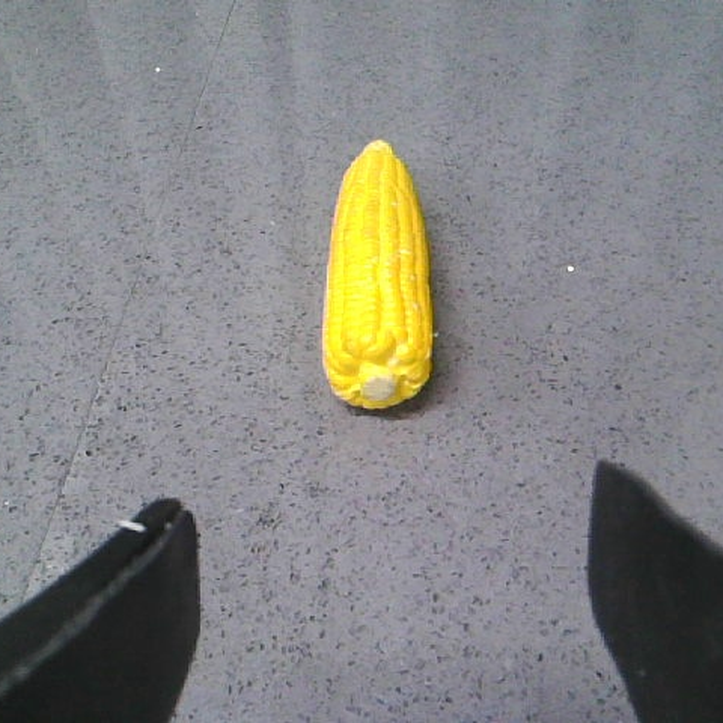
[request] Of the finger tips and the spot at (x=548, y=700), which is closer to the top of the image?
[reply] the finger tips
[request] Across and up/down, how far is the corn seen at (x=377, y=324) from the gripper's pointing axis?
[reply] 0.7 cm left; 2.6 cm down
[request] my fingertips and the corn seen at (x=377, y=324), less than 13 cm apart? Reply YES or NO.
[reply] NO
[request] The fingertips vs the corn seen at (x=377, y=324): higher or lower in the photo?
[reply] lower
